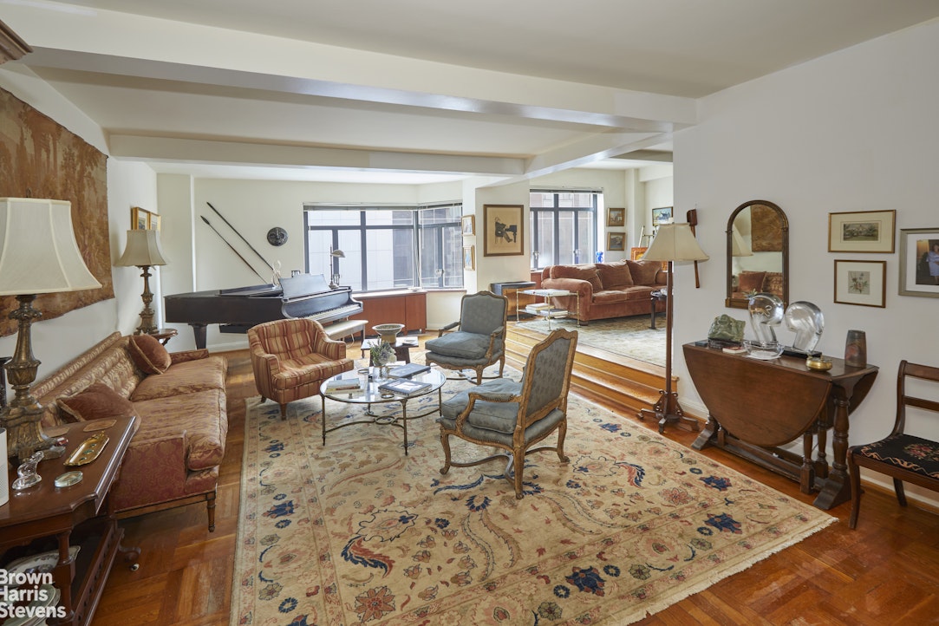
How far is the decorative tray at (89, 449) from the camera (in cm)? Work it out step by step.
Opposite edges: (69, 467), (104, 432)
Real span ≈ 18.2 cm
Apparent span = √((104 - 69)² + (467 - 432)²) = 49 px
Focal length ≈ 500 px
Distance from the camera = focal length · real span / apparent span = 500 · 18.2 / 49 = 185.7 cm
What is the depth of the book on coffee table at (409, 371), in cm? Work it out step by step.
Opposite edges: (388, 376), (429, 366)
Real span ≈ 33.3 cm
Apparent span = √((429 - 388)² + (376 - 366)²) = 42 px
Distance from the camera = focal length · real span / apparent span = 500 · 33.3 / 42 = 396.4 cm
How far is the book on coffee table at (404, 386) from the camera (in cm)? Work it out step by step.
Opposite edges: (379, 385), (429, 388)
Real span ≈ 35.6 cm
Apparent span = √((429 - 379)² + (388 - 385)²) = 50 px
Distance from the camera = focal length · real span / apparent span = 500 · 35.6 / 50 = 356.0 cm
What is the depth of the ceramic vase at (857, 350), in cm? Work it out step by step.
Opposite edges: (857, 330), (855, 367)
Real span ≈ 21.1 cm
Apparent span = √((857 - 855)² + (367 - 330)²) = 37 px
Distance from the camera = focal length · real span / apparent span = 500 · 21.1 / 37 = 285.1 cm
